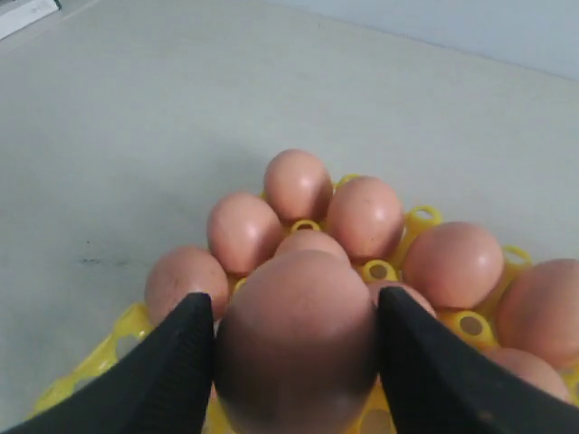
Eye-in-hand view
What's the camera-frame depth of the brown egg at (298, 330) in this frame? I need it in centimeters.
10.1
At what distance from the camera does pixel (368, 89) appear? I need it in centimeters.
40.0
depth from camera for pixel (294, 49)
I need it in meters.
0.459
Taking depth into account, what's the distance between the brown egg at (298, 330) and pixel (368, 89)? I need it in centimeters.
33.3
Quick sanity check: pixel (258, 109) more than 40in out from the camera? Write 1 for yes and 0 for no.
0
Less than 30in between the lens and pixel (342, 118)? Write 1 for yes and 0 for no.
1
